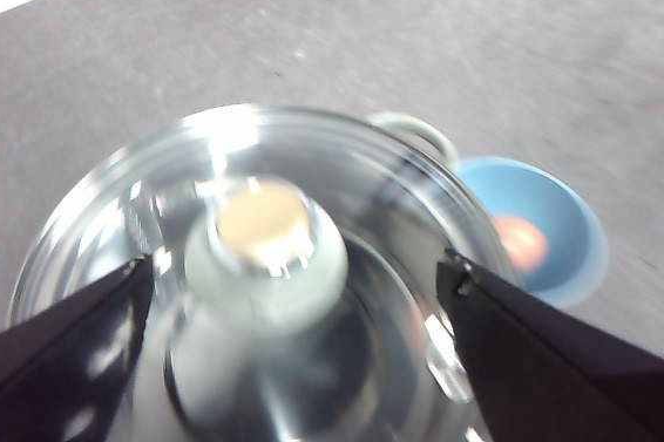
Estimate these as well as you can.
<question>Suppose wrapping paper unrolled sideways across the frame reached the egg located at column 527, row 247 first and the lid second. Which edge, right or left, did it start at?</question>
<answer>right</answer>
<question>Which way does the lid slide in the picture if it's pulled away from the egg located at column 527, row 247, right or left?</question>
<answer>left</answer>
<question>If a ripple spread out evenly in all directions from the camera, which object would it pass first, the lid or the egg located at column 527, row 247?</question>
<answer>the lid</answer>
